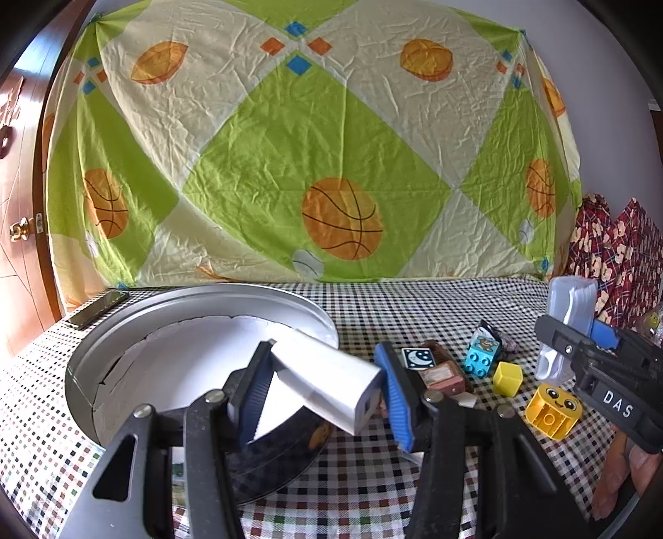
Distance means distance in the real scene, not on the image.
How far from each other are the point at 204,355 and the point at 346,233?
1.062 feet

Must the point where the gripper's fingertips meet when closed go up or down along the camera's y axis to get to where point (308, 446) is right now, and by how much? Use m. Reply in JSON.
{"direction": "down", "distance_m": 0.075}

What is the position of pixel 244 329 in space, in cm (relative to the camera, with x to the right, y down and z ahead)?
(-10.4, 6.1, 31.7)

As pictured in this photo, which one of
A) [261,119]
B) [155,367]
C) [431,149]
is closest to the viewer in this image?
[155,367]

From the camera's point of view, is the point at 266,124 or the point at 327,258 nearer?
the point at 266,124

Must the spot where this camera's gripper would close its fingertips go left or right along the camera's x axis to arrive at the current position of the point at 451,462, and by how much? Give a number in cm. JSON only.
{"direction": "right", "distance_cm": 3.1}

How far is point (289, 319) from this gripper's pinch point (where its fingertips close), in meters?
0.19

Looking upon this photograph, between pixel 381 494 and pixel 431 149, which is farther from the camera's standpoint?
pixel 431 149

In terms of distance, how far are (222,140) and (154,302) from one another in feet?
0.98

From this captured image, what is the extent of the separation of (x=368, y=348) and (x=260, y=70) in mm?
501

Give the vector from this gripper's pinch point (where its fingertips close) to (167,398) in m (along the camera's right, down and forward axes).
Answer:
(-0.154, 0.078, 0.064)

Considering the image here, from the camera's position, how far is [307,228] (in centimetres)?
45.6

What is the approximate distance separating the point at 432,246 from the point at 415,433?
0.50 metres

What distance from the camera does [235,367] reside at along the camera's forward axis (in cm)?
25.1

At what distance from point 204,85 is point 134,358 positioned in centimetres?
46.9

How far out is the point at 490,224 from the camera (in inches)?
18.98

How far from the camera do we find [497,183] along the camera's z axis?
17.65 inches

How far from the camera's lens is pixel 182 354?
0.26 metres

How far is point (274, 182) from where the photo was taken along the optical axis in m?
0.41

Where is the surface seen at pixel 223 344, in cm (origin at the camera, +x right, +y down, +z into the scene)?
(-12.5, 7.5, 28.9)

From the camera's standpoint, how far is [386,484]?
0.441 feet

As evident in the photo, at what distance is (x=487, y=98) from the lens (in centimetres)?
37.3

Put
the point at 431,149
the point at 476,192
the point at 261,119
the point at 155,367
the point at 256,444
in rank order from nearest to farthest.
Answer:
the point at 256,444 < the point at 155,367 < the point at 261,119 < the point at 431,149 < the point at 476,192

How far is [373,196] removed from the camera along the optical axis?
0.44m

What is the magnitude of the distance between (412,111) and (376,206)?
0.21 m

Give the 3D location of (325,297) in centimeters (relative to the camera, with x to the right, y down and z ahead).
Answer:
(0.1, 2.5, 44.7)

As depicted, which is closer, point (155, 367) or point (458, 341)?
point (155, 367)
